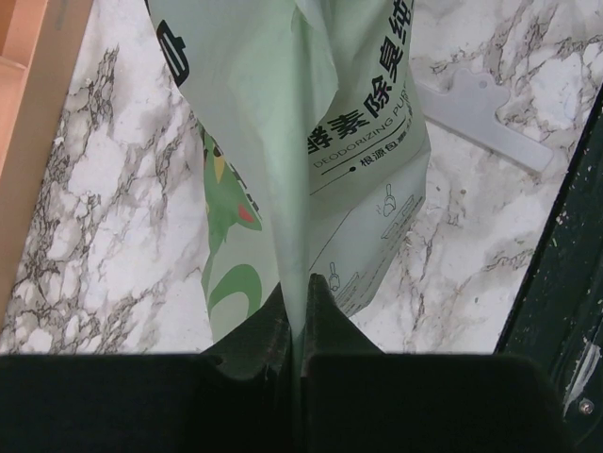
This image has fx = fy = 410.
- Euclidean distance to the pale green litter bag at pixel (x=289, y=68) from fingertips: 80mm.
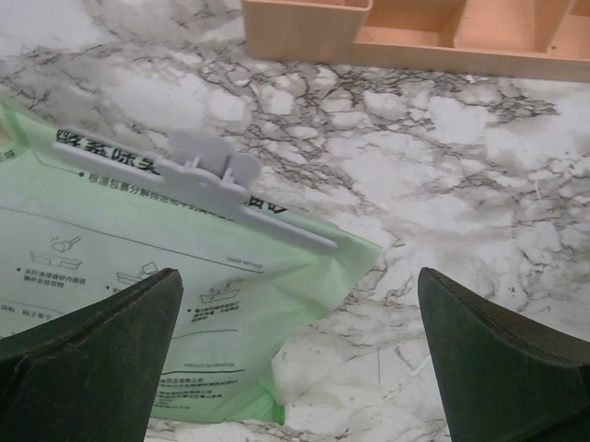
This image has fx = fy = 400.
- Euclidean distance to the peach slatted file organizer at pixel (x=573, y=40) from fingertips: 380mm.
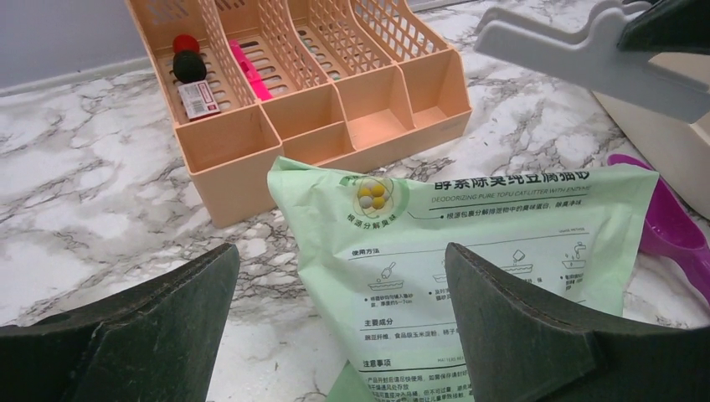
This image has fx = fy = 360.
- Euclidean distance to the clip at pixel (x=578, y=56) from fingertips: 179mm.
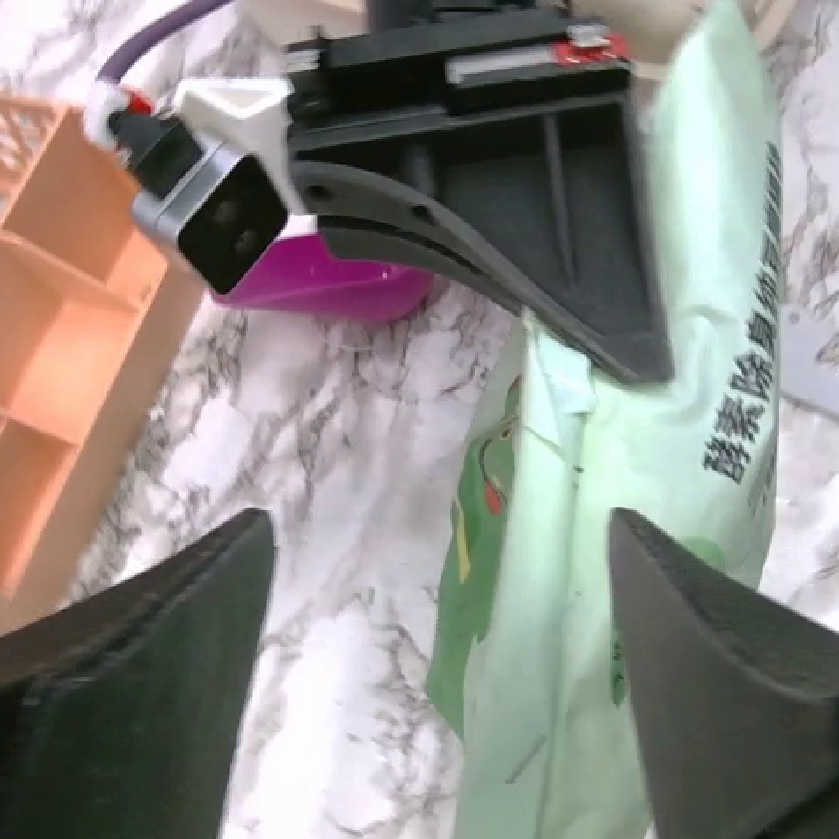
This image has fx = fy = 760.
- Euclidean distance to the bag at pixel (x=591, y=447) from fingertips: 58mm.
